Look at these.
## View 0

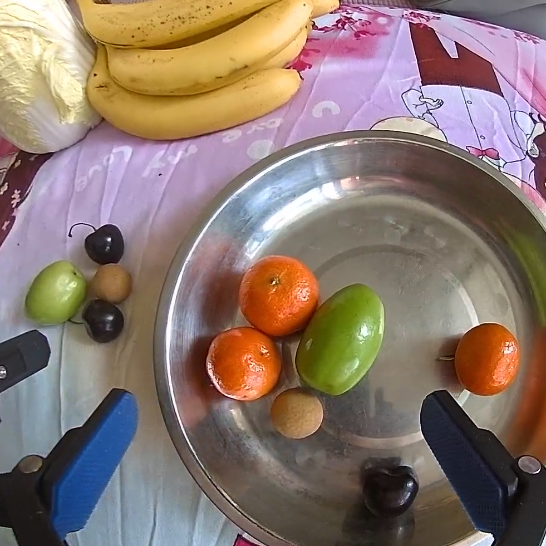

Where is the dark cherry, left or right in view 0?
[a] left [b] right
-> b
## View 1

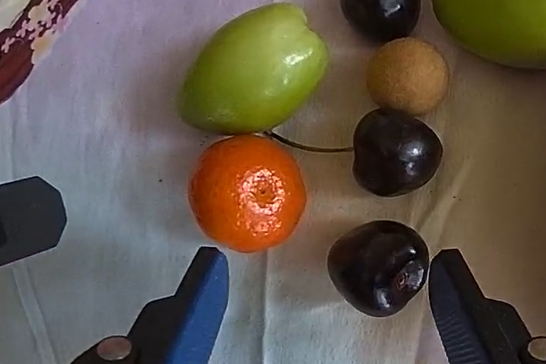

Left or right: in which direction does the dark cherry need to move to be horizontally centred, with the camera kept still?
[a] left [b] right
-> a
